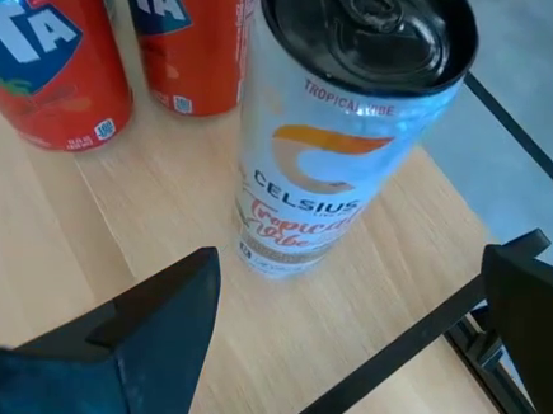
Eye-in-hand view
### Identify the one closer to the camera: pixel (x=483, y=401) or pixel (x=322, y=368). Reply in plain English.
Pixel (x=322, y=368) is nearer the lens.

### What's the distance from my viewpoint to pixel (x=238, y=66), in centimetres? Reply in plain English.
Looks like 22.4cm.

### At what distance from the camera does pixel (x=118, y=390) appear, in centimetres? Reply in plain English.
6.7cm from the camera.

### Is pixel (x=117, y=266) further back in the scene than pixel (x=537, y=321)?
yes

